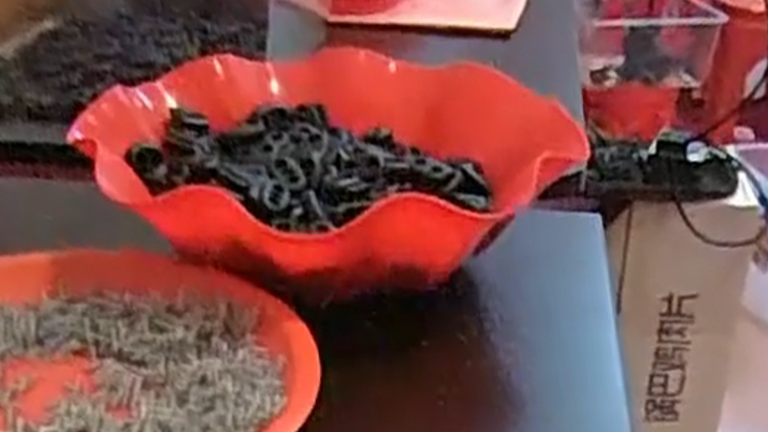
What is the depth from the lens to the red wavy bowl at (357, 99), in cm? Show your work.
Edge pixels: (69, 142), (588, 142)
Physical size across the view: about 24.5 cm
Size in the image = 588 - 69 = 519 px
Focal length: about 1060 px
Depth = focal length * physical size / size in the image = 1060 * 24.5 / 519 = 50.0 cm
